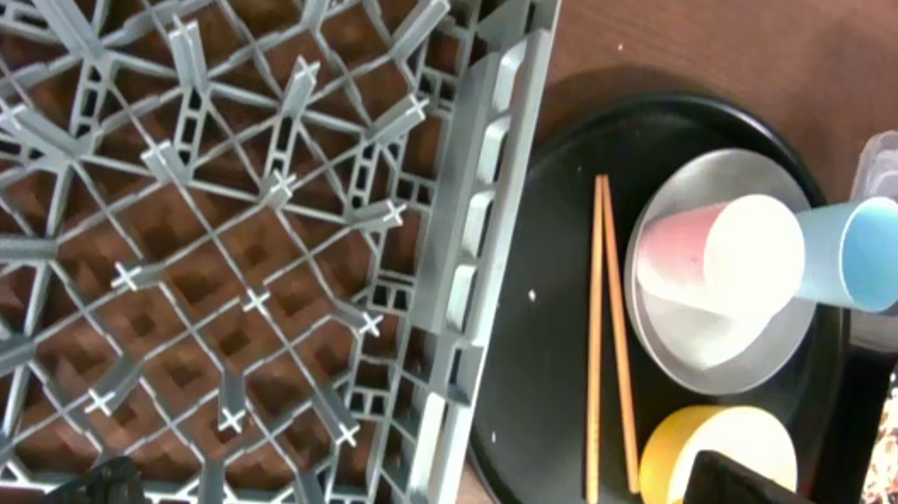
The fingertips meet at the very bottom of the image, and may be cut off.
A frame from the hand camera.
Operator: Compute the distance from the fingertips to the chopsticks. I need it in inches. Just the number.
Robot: 13.0
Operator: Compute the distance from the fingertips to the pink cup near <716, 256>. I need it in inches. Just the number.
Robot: 13.0
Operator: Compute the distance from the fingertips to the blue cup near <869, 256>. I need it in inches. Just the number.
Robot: 16.9
